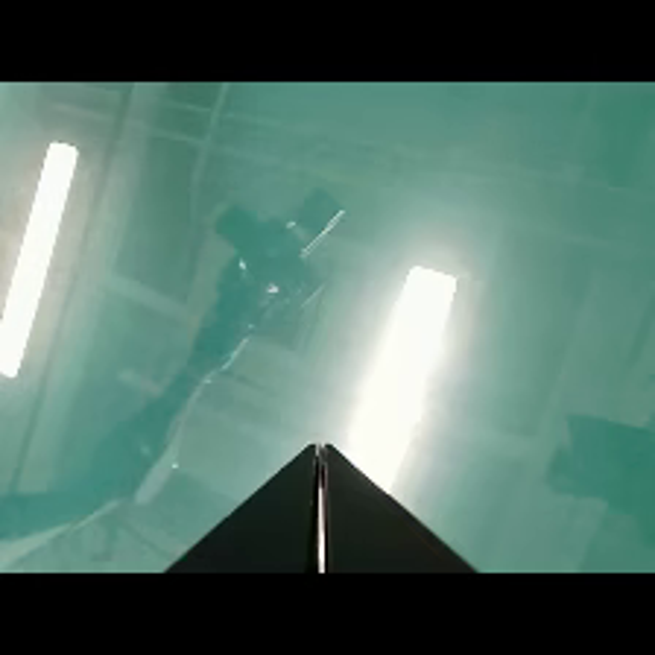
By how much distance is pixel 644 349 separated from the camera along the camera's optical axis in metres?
0.32

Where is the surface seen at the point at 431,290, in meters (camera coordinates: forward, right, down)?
(0.363, 0.080, -0.040)

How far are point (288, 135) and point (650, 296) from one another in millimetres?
221

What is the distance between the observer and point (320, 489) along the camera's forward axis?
0.14 m

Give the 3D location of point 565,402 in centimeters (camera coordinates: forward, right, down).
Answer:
(33.2, 13.9, 1.9)

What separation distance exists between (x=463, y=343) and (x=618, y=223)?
0.09 metres

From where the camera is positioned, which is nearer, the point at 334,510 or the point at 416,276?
the point at 334,510

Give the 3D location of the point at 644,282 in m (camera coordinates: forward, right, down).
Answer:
(0.316, 0.169, -0.038)

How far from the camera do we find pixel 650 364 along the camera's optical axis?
31.5 cm

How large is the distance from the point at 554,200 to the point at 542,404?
10.2cm

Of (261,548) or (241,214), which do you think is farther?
(241,214)

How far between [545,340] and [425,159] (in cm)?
11.8

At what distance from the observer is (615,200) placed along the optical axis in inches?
12.69

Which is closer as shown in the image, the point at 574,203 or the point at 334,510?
the point at 334,510

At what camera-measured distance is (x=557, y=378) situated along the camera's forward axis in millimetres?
334

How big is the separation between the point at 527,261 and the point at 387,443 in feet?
0.40

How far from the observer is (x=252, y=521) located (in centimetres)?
12.2

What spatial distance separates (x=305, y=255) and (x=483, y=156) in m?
0.11

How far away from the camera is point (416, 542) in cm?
11.2

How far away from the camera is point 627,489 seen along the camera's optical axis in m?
0.32

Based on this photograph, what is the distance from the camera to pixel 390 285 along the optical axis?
37.4 centimetres
